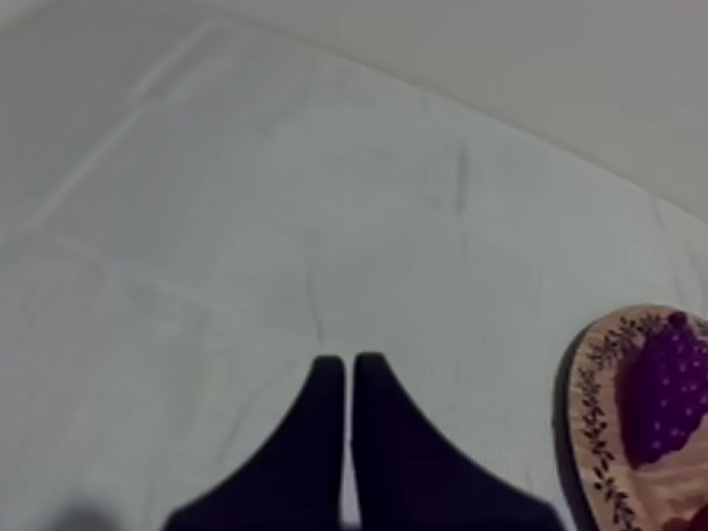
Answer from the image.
[request] In terms of depth, which comes first from the camera: the spot at (x=672, y=57) or the grey-white cloth at (x=206, y=202)?
[reply] grey-white cloth at (x=206, y=202)
[request] Let me know the depth of the spot at (x=556, y=61). Use centimeters. Round it.
[reply] 60
[request] Distance, the spot at (x=303, y=439) to the grey-white cloth at (x=206, y=202), in centimeters? Round it.
[reply] 37
[request] With the spot at (x=76, y=243) as zero, what's the depth of the spot at (x=5, y=81), in centimeters? Round it.
[reply] 10
[request] Distance of the spot at (x=303, y=439) from the lens, in centimeters? Round it.
[reply] 9
[request] So how far away from us is the spot at (x=15, y=8) in this picture, in centimeters? Round it.
[reply] 54
